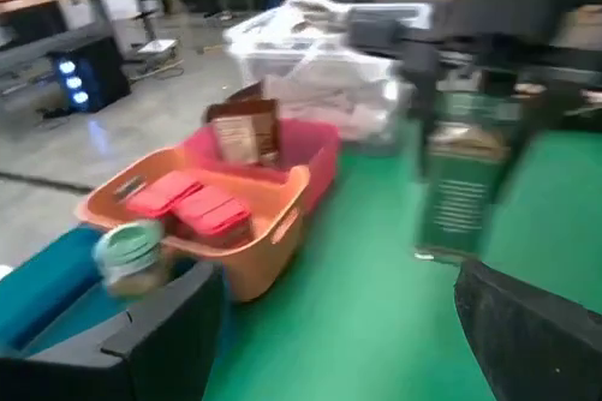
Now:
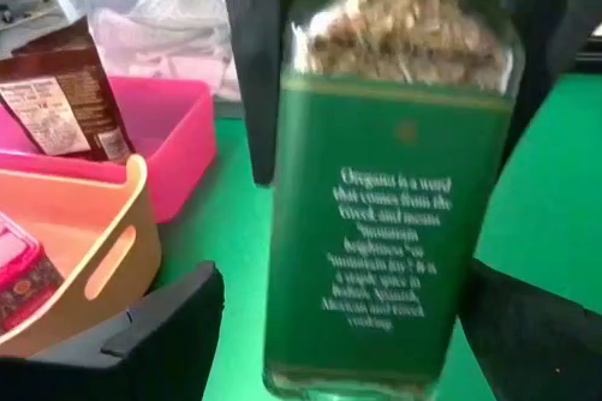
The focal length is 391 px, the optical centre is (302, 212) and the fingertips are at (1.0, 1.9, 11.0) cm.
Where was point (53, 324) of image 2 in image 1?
[253, 252]
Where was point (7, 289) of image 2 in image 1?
[233, 230]
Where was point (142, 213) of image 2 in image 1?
[302, 201]
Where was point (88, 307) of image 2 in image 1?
[270, 248]
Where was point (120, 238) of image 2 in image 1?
[290, 213]
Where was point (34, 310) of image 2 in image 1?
[247, 242]
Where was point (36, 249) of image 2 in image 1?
[248, 210]
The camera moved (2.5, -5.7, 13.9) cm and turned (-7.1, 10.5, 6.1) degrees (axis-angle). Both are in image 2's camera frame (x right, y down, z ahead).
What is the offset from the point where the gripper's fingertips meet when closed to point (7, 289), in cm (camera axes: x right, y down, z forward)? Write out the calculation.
Match in image 1: (233, 230)
Lens distortion: small
Without the rotation = (233, 230) rotated by (7.1, -10.5, -6.1) degrees = (156, 193)
Parallax in x = 156 - 7 = 149 px
Pixels from centre = 156 - 302 = -146 px
Depth = (focal length · move right - pixels from centre · move ahead) / parallax = (391 · 2.5 - (-146) · 13.9) / 149 = (977.5 - (-2029.4)) / 149 = 3006.9 / 149 = 20.2 cm
Right of the camera ≈ -15.4 cm
Down from the camera ≈ 4.0 cm
From the fingertips = (right, down, depth) - fingertips = (-15.4, 4.0, 20.2) - (1.0, 1.9, 11.0) = (-16.4, 2.1, 9.2) cm
If I closed now, would that point be between the fingertips? no
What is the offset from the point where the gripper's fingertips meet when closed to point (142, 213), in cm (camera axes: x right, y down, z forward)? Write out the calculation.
Match in image 1: (302, 201)
Lens distortion: small
Without the rotation = (302, 201) rotated by (7.1, -10.5, -6.1) degrees = (225, 155)
Parallax in x = 225 - 142 = 83 px
Pixels from centre = 225 - 302 = -77 px
Depth = (focal length · move right - pixels from centre · move ahead) / parallax = (391 · 2.5 - (-77) · 13.9) / 83 = (977.5 - (-1070.3)) / 83 = 2047.8 / 83 = 24.7 cm
Right of the camera = (x - centre x) · depth / focal length = (142 - 302) · 24.7 / 391 = -10.1 cm
Down from the camera = (y - centre y) · depth / focal length = (213 - 212) · 24.7 / 391 = 0.1 cm
From the fingertips = (right, down, depth) - fingertips = (-10.1, 0.1, 24.7) - (1.0, 1.9, 11.0) = (-11.1, -1.8, 13.7) cm
If I closed now, would that point be between the fingertips? no
